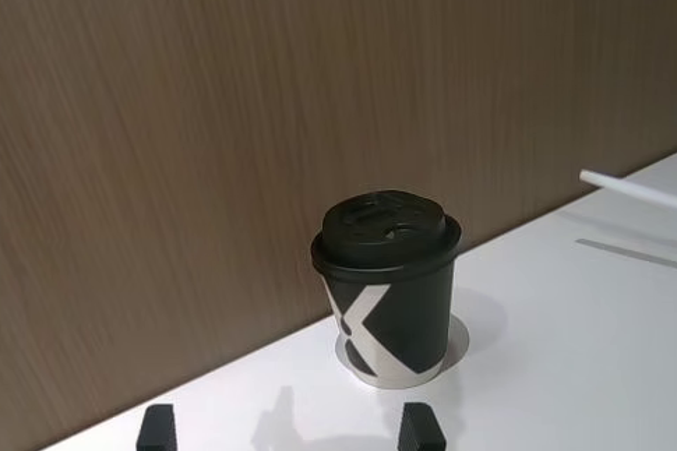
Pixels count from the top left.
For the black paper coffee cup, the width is 0.073 meters.
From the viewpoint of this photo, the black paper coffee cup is 0.297 meters away.
